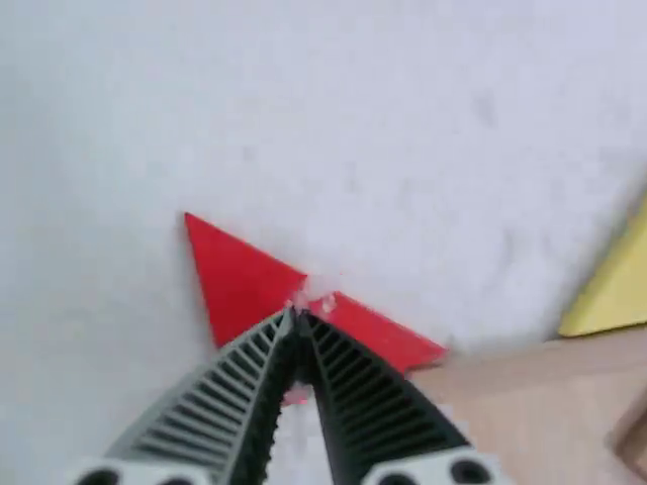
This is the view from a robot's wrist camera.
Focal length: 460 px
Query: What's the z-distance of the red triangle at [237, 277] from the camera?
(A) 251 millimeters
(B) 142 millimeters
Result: (B)
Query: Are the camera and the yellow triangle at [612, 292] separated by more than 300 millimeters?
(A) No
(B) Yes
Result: (A)
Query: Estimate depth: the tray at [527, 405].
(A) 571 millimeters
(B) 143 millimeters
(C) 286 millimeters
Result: (B)
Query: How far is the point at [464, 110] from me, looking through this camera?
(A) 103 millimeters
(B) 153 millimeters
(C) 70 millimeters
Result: (B)
